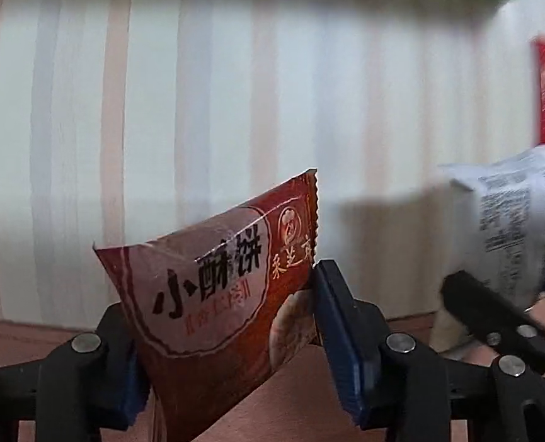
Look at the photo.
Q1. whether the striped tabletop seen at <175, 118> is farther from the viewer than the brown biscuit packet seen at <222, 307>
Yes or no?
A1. Yes

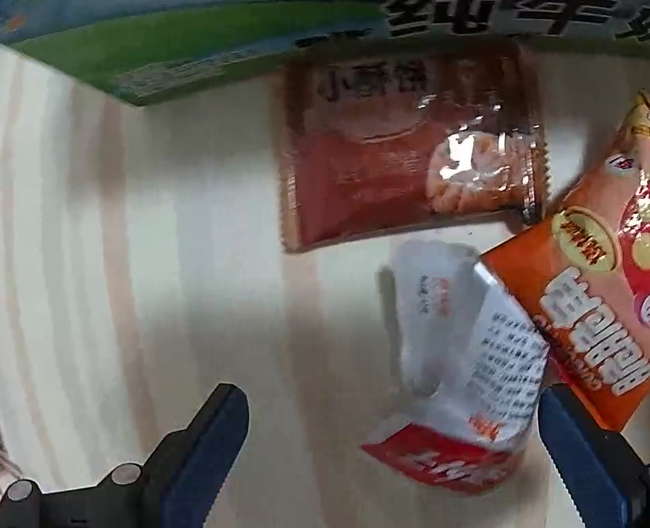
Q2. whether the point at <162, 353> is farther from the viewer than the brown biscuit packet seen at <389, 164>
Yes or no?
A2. Yes

